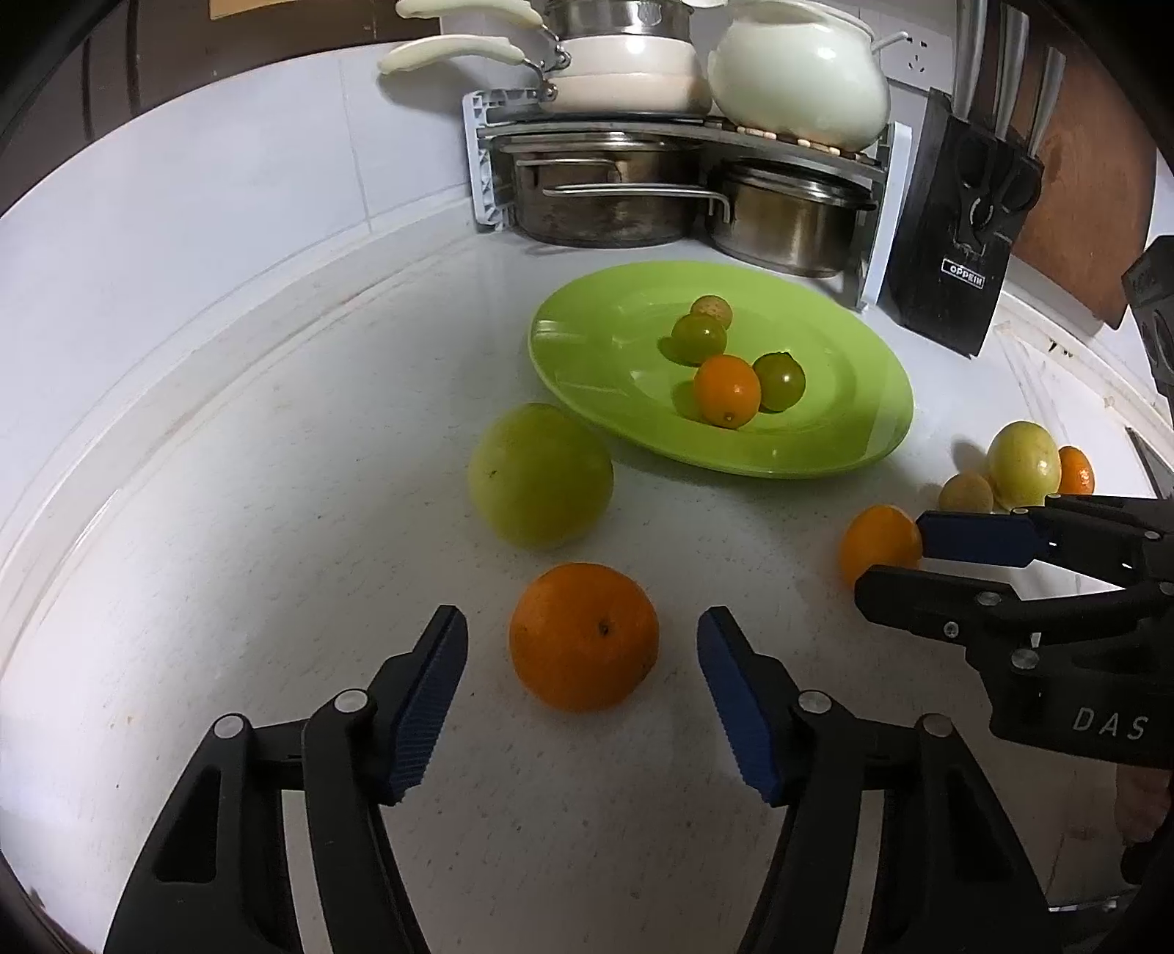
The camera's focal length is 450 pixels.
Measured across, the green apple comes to 4.7 centimetres.
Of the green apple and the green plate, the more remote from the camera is the green plate.
